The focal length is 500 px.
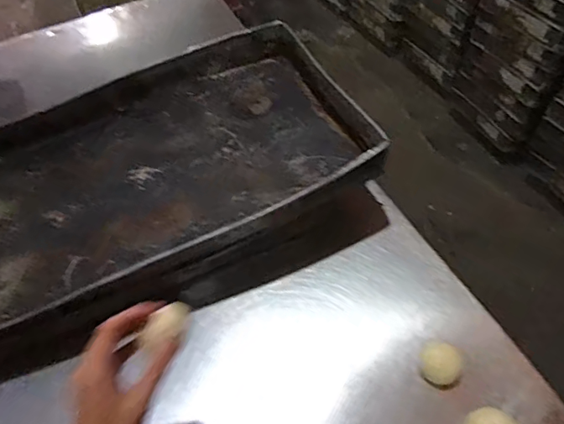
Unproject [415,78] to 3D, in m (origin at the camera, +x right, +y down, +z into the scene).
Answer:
(0.556, -0.567, 2.153)

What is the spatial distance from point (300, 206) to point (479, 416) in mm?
329

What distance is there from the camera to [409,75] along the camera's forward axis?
2170mm

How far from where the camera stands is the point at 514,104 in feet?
5.54

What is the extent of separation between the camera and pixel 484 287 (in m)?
1.79

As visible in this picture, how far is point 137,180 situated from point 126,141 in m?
0.10

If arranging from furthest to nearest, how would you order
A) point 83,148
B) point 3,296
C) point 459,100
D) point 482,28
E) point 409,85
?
point 409,85
point 459,100
point 482,28
point 83,148
point 3,296

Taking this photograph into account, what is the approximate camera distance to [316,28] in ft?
7.64

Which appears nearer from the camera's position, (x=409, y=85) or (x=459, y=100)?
(x=459, y=100)

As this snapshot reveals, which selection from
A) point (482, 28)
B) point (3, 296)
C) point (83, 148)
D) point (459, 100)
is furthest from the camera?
point (459, 100)

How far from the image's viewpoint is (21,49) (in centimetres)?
105.2

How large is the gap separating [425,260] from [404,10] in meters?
1.58

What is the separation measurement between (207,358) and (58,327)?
0.20 meters

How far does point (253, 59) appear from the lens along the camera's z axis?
2.932 feet

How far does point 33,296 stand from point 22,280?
4.1cm

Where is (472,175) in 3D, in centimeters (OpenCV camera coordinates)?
(67.8, -13.4, 184.9)

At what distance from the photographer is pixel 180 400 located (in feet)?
2.02

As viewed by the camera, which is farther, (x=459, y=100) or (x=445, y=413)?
(x=459, y=100)

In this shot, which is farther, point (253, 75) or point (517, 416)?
point (253, 75)

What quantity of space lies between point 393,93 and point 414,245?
1.52m

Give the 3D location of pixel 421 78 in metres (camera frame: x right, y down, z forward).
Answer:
(0.585, -0.567, 2.155)

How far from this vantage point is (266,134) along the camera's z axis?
2.630 feet

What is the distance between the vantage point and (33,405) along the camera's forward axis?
24.45 inches
